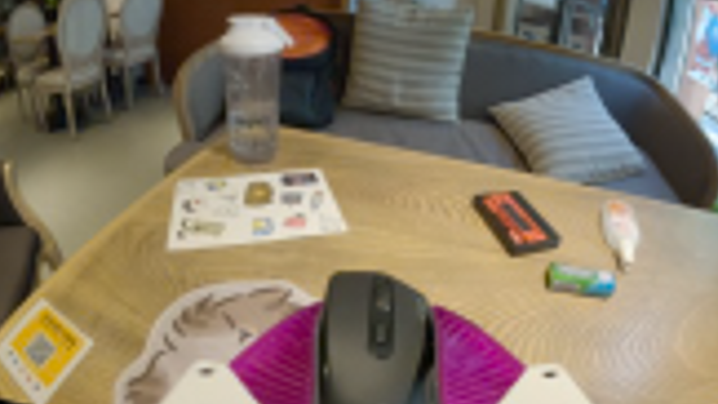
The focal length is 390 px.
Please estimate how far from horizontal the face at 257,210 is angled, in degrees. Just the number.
1

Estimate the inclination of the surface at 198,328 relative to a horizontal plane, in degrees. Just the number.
0

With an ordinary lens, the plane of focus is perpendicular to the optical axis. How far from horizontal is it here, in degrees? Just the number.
56

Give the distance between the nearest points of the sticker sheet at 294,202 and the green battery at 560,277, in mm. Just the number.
252

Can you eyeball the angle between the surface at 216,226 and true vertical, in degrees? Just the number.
90

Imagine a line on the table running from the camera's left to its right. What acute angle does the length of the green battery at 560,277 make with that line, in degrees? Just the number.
20

